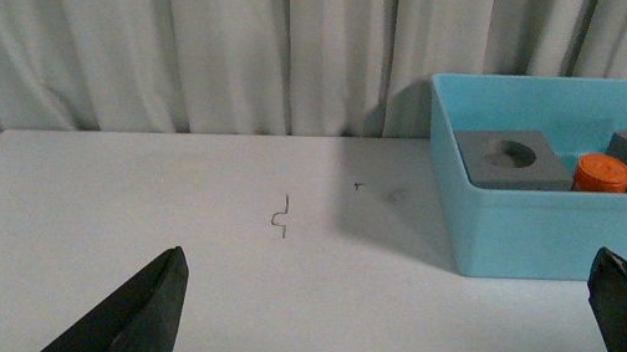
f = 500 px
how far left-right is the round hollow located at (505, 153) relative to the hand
right by 16.4 centimetres
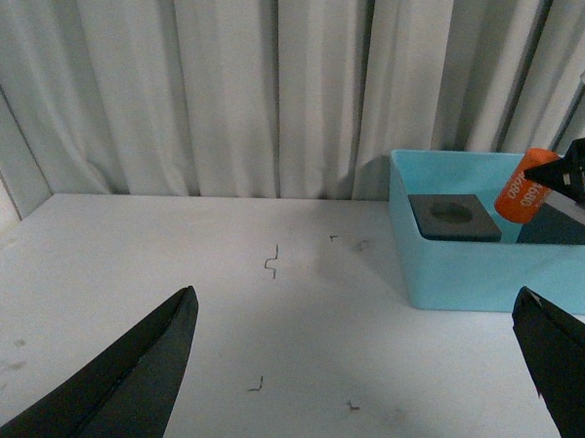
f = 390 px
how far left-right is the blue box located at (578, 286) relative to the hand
right by 27.4 centimetres
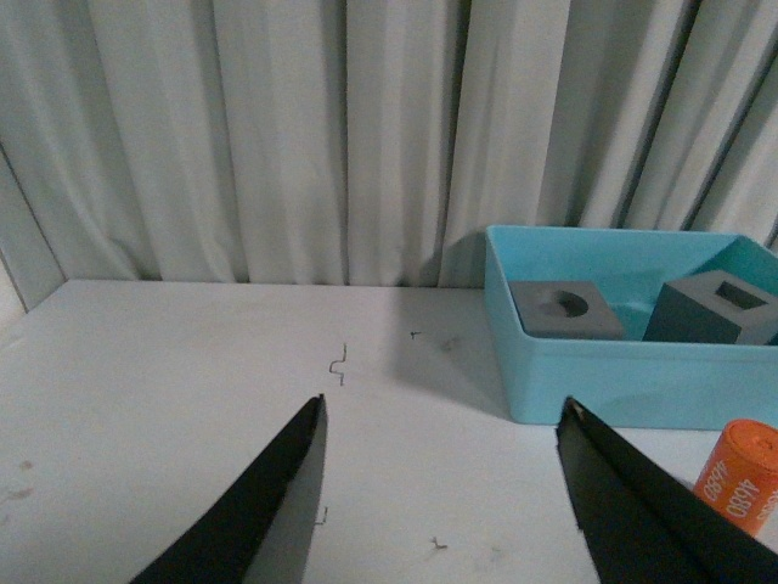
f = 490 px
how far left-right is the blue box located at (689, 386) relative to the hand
right by 24.5 centimetres
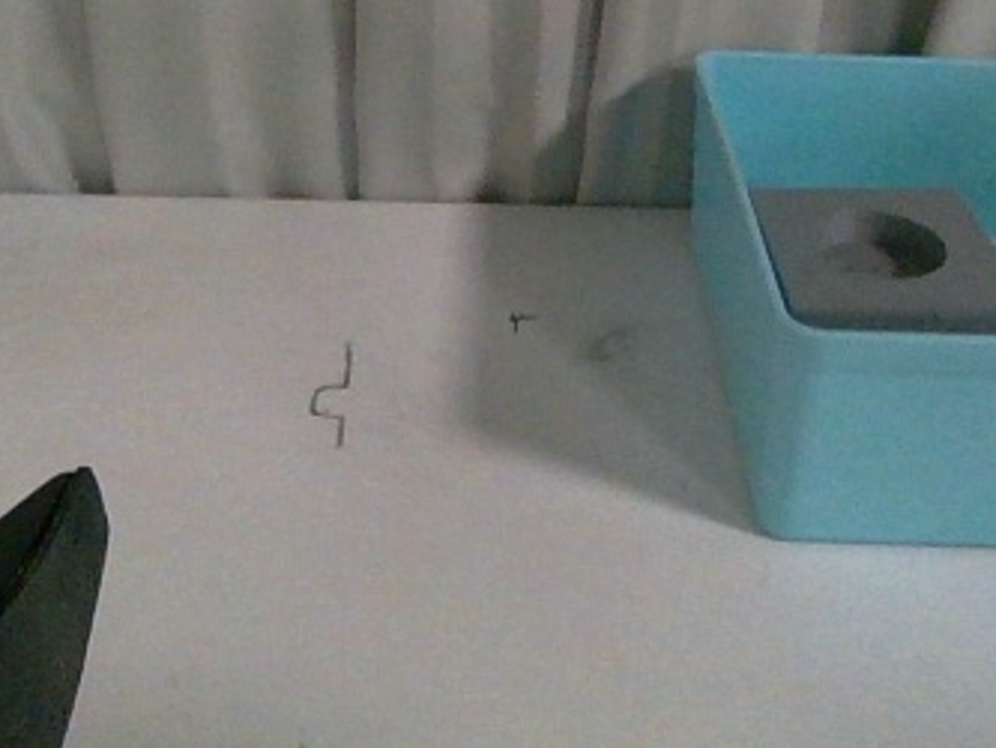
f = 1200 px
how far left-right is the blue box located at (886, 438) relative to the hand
right by 13.9 centimetres
